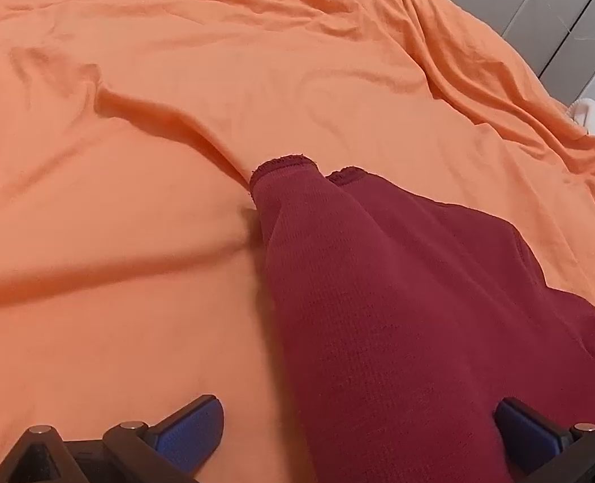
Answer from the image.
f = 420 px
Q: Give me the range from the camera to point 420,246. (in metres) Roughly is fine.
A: 0.22
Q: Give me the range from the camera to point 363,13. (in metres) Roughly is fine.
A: 0.67
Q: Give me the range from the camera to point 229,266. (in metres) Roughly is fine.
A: 0.22
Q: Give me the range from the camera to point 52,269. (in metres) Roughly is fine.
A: 0.17
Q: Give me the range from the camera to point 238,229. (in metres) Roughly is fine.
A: 0.24
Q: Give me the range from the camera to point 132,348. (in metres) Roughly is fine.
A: 0.16
